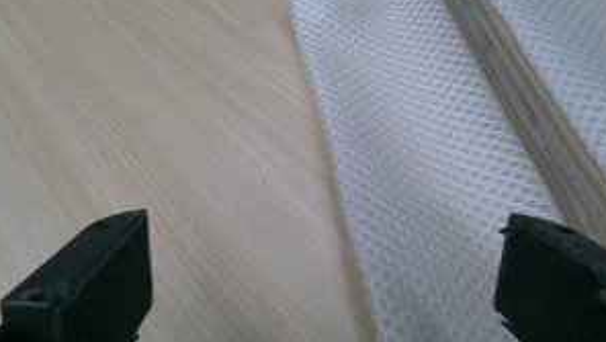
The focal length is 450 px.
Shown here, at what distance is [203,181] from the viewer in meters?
0.152

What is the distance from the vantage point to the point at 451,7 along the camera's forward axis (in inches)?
7.38

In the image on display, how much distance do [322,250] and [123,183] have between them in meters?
0.072

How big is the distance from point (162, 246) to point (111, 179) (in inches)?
1.31

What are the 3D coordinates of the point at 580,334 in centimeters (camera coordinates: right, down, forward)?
(4.4, 2.6, 7.1)

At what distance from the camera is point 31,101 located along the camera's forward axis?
17.0cm

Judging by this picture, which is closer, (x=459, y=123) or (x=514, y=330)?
(x=514, y=330)

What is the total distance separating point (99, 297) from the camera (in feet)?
0.221

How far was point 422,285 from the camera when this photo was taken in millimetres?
128

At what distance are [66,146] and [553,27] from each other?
181mm

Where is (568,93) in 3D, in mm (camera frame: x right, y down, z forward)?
(83, -24, 145)

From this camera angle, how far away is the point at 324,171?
0.157 m

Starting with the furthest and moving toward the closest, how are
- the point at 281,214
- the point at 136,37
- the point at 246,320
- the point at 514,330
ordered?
1. the point at 136,37
2. the point at 281,214
3. the point at 246,320
4. the point at 514,330

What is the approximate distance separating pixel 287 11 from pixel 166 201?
0.109m

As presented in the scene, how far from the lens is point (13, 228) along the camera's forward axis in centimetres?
13.8

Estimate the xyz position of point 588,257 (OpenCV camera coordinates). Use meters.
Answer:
(0.046, 0.014, 0.073)

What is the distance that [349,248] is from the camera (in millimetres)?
140

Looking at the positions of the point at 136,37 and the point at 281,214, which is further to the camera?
the point at 136,37

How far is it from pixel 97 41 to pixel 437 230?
0.159 meters

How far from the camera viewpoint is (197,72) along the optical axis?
18.2 centimetres

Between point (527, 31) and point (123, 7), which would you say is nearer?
point (527, 31)

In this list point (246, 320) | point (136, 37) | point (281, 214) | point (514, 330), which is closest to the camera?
point (514, 330)
